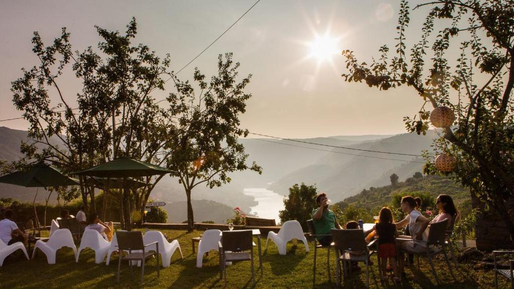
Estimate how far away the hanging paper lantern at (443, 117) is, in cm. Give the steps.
Endpoints: (429, 117), (455, 117)
True size: about 33.2 cm
Apparent size = 455 - 429 = 26 px
Focal length: about 350 px
Depth = focal length * true size / apparent size = 350 * 33.2 / 26 = 446.9 cm
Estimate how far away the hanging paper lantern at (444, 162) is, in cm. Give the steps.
Endpoints: (434, 162), (455, 162)
True size: about 28.1 cm
Apparent size = 455 - 434 = 21 px
Depth = focal length * true size / apparent size = 350 * 28.1 / 21 = 468.3 cm
